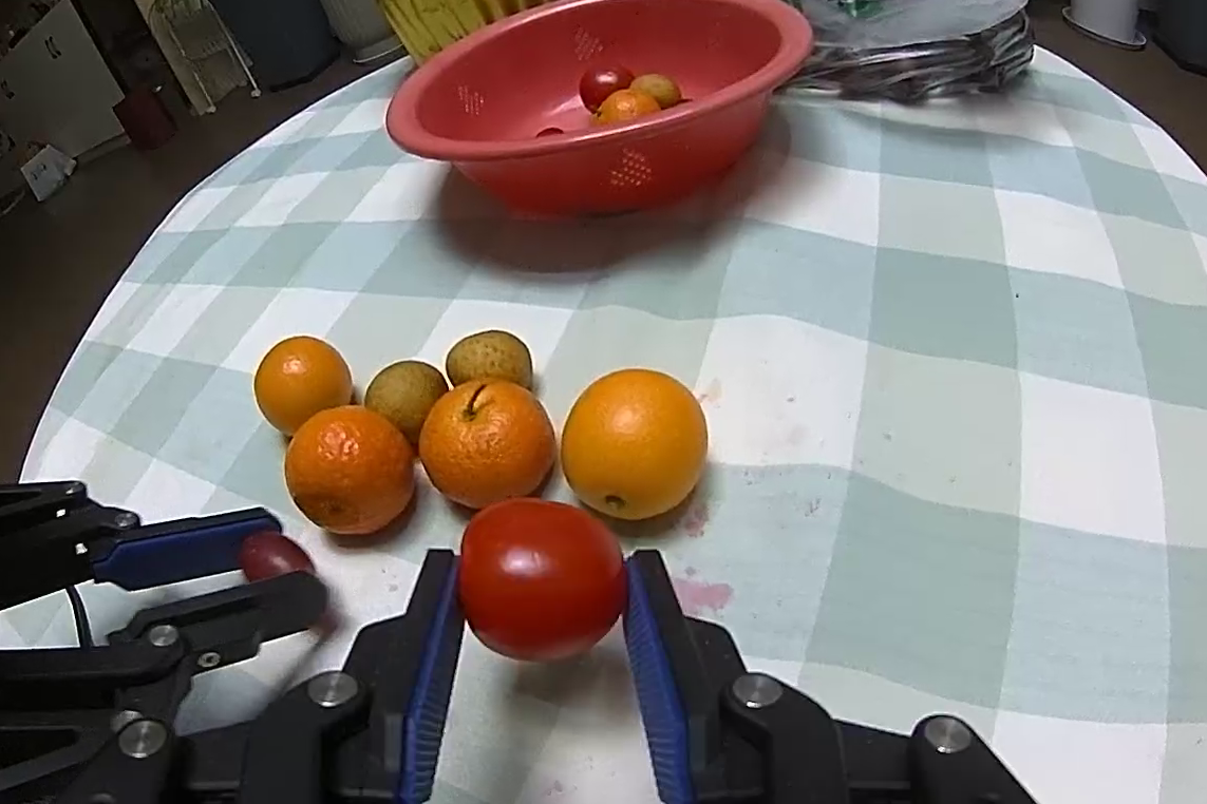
1. Distance from camera: which is greater, the tomato at [541, 575] or the orange at [635, 437]?
the orange
2. Across, is the orange at [635, 437] bigger than 2 cm?
yes
3. How wide is the tomato at [541, 575], for grasping purposes?
about 3.0 cm
4. Give me the range from the camera to the bowl at [494, 109].
about 32.1 cm
